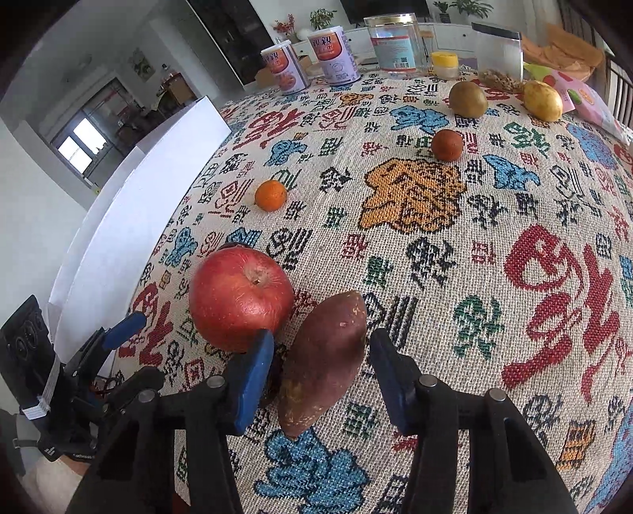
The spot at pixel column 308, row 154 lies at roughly 26.3 centimetres from the camera.
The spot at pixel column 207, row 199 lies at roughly 29.6 centimetres from the camera.
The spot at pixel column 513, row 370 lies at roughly 10.4 centimetres from the camera.
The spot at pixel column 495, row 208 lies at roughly 15.1 centimetres from the camera.
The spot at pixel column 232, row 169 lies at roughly 31.3 centimetres from the camera.
